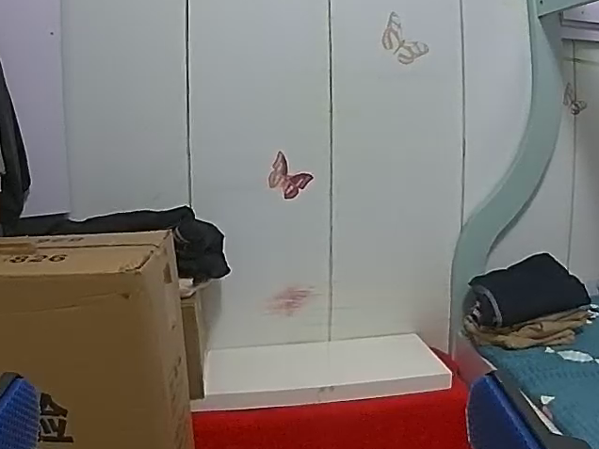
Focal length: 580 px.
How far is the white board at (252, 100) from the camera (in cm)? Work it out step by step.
Physical size ≈ 39.8 cm
Edges: (187, 101), (329, 99)
Size in pixels = √((329 - 187)² + (101 - 99)²) = 142 px
Distance = focal length · physical size / size in pixels = 580 · 39.8 / 142 = 162.6 cm
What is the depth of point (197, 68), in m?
1.59
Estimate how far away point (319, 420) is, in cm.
137.9
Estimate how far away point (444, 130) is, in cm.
165.0
